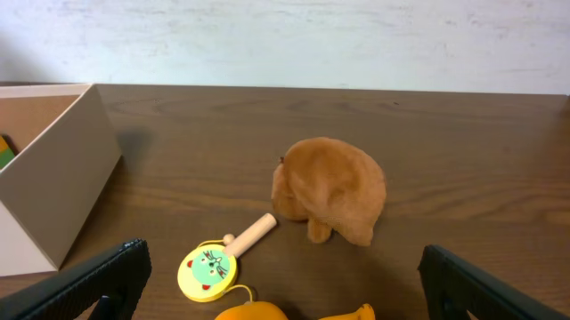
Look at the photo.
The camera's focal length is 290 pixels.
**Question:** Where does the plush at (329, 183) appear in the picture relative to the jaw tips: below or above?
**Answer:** above

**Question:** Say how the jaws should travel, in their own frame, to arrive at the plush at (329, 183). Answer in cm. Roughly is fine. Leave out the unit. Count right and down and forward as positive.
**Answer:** (+4, +5, +14)

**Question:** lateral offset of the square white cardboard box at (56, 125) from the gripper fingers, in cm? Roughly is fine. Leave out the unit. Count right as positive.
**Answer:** -21

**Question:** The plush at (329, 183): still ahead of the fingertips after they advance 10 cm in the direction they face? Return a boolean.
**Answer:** true

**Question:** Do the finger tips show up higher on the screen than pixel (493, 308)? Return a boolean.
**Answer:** true

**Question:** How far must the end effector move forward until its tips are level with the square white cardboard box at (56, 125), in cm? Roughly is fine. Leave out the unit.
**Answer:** 17

